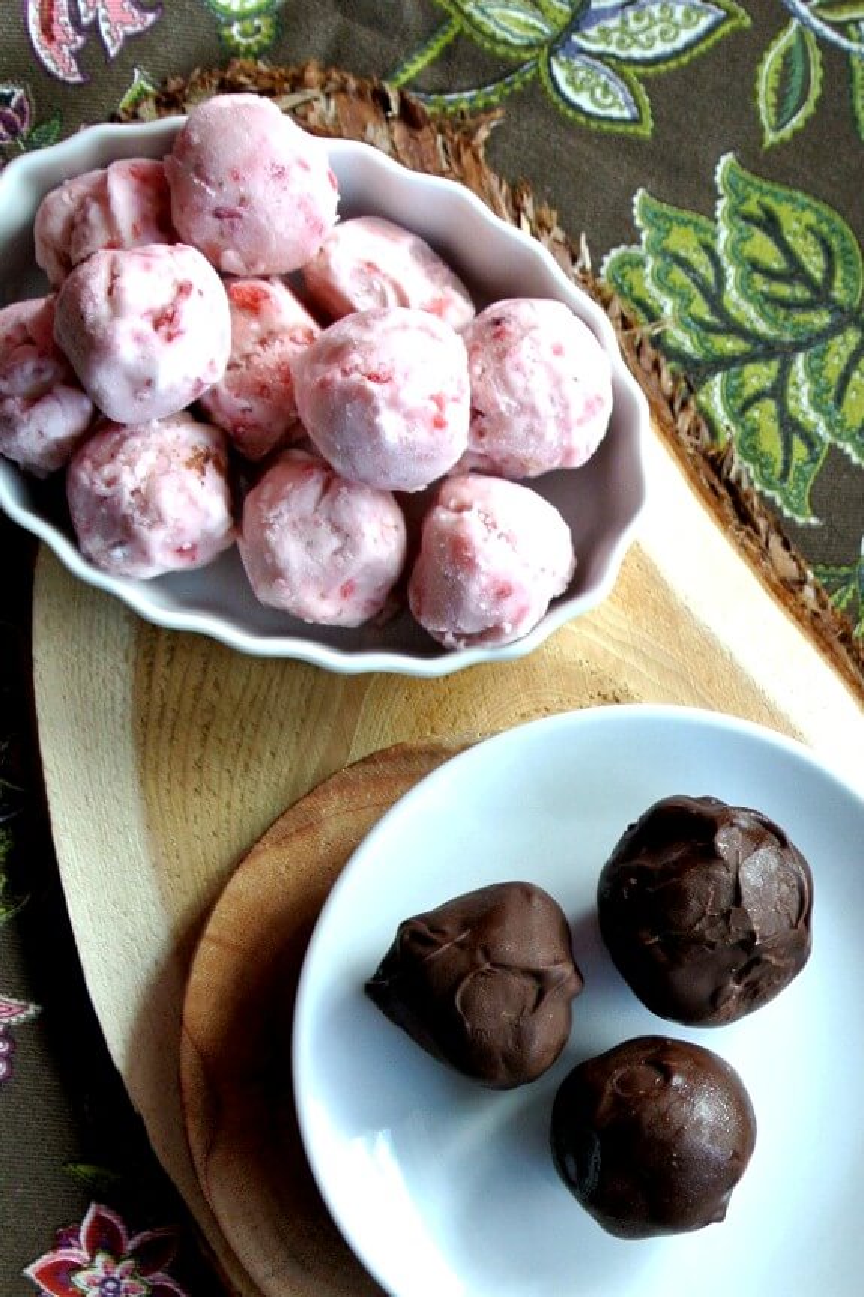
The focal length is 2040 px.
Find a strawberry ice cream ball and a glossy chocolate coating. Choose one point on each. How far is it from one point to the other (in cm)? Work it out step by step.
Strawberry ice cream ball: at (386, 397), depth ~ 32.3 cm
Glossy chocolate coating: at (705, 908), depth ~ 34.4 cm
Offset in the image plane ~ 9.9 cm
Depth offset = 34.4 - 32.3 = 2.1 cm
Total distance = sqrt(offset in the image plane**2 + depth offset**2) = sqrt(9.9**2 + 2.1**2) = 10.1 cm
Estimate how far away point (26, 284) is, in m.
0.36
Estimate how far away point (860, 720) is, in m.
0.38
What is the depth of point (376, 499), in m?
0.34
